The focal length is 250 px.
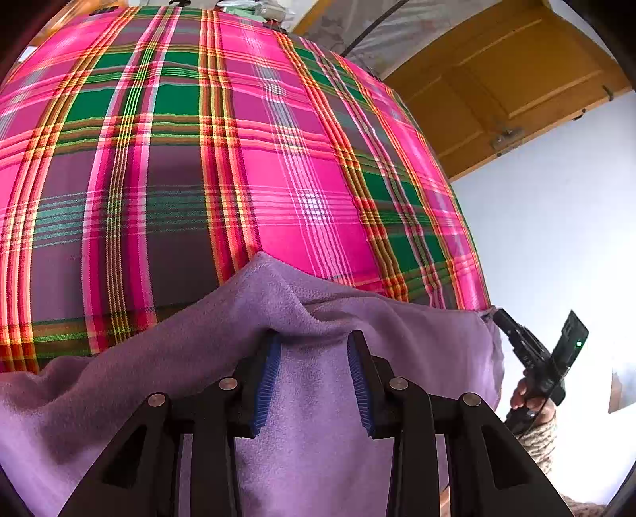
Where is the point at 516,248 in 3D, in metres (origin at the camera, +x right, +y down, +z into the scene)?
(0.996, -0.125, 0.917)

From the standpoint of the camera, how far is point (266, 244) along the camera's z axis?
0.14 meters

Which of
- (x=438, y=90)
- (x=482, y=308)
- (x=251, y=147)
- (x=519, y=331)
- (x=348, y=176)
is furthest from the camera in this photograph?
(x=438, y=90)

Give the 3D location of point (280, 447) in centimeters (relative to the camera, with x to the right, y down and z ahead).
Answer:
(-1.8, 8.7, 10.0)

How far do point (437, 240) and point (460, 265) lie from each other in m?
0.07

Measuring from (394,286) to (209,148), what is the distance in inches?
7.15

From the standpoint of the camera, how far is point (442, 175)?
0.41 m

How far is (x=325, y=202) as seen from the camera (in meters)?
0.19

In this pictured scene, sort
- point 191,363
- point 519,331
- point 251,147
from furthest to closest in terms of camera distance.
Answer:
point 519,331
point 251,147
point 191,363

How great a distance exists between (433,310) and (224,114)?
0.812ft

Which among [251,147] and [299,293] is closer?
[299,293]

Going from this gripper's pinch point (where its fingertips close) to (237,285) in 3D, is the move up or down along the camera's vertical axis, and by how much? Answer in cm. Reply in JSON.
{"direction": "up", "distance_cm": 2.9}

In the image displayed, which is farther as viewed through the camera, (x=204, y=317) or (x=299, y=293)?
(x=299, y=293)

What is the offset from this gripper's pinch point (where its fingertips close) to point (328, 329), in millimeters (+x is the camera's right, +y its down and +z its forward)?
(7, -4, 4)

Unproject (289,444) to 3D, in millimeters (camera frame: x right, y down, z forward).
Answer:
(-14, 87, 104)

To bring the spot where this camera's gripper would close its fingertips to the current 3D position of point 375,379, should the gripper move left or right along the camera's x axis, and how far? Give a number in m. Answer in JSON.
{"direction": "right", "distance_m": 0.022}

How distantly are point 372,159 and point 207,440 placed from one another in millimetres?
285

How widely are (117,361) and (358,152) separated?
0.27m

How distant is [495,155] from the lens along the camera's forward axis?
30.78 inches

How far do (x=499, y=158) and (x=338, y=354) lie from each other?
1.35 metres

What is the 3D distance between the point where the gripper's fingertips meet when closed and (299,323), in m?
0.01

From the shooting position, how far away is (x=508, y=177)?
886 millimetres

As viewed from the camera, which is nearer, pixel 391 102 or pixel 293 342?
pixel 293 342

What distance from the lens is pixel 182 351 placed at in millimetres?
91

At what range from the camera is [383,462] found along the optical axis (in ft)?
0.43

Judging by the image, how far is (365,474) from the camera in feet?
0.40

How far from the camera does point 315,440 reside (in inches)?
4.46
